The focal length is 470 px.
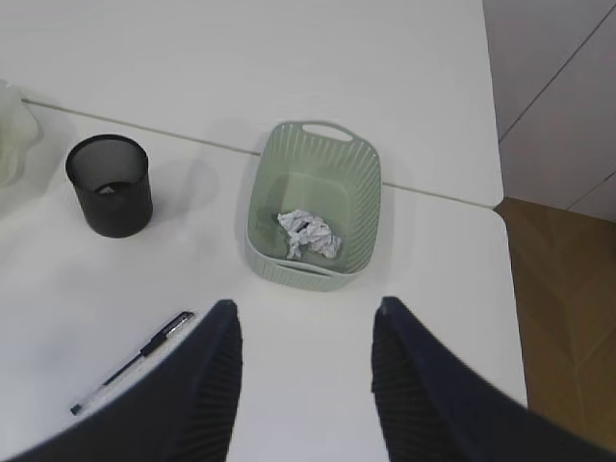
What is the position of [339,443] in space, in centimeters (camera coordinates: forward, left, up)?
(50.7, -3.1, -24.5)

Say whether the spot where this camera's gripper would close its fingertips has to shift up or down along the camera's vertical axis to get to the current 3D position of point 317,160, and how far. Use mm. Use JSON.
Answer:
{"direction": "up", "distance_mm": 99}

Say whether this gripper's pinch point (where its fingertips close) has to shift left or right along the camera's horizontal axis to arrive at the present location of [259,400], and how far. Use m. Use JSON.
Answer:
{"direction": "left", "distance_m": 0.053}

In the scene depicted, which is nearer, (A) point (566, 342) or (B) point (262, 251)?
(B) point (262, 251)

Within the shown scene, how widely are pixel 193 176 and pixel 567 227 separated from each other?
4.679 feet

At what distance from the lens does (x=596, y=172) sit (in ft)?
4.839

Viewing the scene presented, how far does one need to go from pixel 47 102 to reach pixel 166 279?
1.056 ft

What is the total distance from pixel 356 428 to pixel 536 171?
1255 mm

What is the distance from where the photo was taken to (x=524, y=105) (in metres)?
1.282

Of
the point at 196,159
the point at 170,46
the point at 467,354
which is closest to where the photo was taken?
the point at 467,354

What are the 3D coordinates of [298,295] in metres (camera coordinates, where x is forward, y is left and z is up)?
(0.585, 0.013, -0.102)

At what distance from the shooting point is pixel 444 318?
60.5cm

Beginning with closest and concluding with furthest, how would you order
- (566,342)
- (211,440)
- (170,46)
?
(211,440)
(170,46)
(566,342)

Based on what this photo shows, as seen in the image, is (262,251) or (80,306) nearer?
(80,306)

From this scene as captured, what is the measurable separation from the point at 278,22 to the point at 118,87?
0.305 meters

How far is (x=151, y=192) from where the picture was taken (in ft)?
2.034

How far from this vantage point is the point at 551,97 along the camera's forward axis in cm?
125.1

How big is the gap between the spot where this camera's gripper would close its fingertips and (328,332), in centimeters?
46.2

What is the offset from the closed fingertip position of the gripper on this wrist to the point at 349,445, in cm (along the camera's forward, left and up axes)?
(38.6, -4.4, -22.2)

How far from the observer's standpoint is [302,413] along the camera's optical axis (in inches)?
20.29

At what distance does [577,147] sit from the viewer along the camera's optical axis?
139.6 centimetres

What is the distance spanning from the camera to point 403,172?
2.356ft

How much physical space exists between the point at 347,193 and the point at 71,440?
2.028ft

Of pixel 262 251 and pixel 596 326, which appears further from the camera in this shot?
pixel 596 326

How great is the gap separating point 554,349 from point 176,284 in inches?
48.79

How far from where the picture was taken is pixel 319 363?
546 mm

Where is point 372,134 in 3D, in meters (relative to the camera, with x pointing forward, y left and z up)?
(0.746, -0.098, 0.124)
